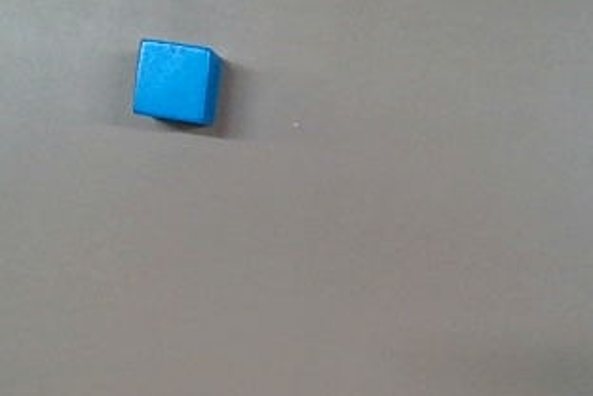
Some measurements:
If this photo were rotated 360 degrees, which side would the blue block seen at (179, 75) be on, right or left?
left
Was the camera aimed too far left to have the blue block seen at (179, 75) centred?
no
